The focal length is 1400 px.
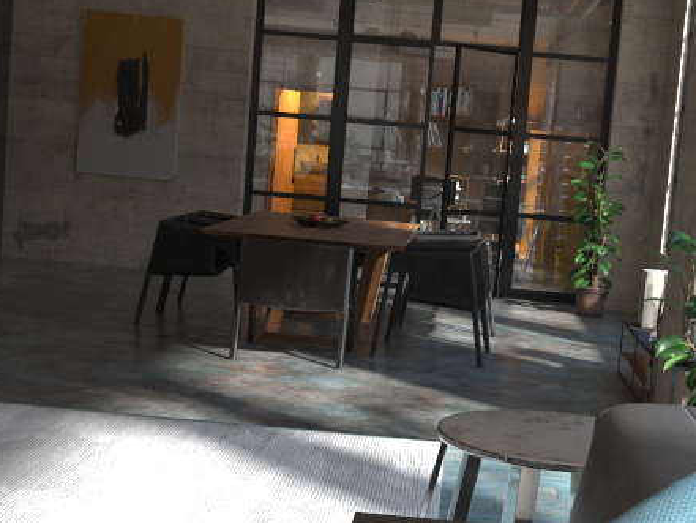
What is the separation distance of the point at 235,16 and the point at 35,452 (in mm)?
9479

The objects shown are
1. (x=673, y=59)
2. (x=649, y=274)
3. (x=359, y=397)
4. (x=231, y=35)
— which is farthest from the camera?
(x=231, y=35)

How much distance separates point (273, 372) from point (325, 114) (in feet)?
17.9

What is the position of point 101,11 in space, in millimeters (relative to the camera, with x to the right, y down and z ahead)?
(-2271, -2304, 13179)

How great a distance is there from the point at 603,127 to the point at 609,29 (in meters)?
0.91

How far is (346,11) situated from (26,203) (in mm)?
3520

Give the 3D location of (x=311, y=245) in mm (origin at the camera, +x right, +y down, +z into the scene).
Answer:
(-221, -96, 8645)

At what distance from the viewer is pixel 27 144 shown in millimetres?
13381

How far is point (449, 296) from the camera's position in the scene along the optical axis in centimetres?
906

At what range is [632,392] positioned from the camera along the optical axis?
8.47 metres

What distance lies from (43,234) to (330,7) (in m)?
3.46

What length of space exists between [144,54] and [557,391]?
20.8 ft

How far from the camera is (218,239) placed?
9.66 m

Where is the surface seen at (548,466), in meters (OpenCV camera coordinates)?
(0.33, 0.34, 2.29)

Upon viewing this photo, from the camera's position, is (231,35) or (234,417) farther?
(231,35)

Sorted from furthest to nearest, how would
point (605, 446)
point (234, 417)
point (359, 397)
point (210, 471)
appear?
point (359, 397) → point (234, 417) → point (210, 471) → point (605, 446)

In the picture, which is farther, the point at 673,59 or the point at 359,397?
the point at 673,59

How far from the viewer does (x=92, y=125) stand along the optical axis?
13276mm

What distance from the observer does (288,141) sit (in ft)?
44.0

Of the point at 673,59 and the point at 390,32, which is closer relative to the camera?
the point at 673,59

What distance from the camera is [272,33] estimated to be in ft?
43.7

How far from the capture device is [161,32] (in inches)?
517

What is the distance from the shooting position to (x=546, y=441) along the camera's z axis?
244 centimetres
